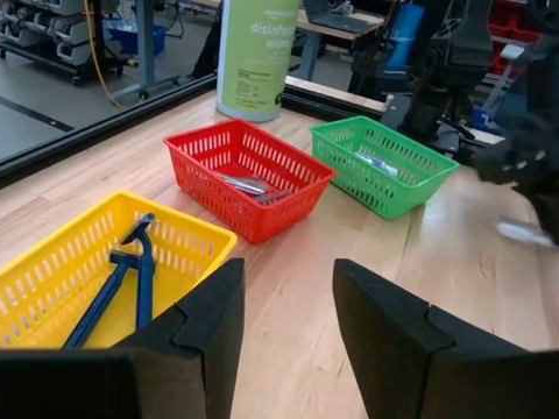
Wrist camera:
**aim check on the red bin @ (228, 149), tolerance 3 centimeters
A) Yes
B) No**
B

**The yellow bin @ (19, 312) on the left side of the tool?
A) No
B) Yes**
B

**If we only count the gripper's forward direction, how far is the red bin @ (228, 149) from the fingertips?
A) 36.5 centimeters
B) 9.8 centimeters
C) 18.9 centimeters**
A

**Where does the yellow bin @ (19, 312) lie vertically with respect to the gripper's line of approach, according to the wrist camera?
A) 8.9 centimeters up
B) 8.9 centimeters down**
B

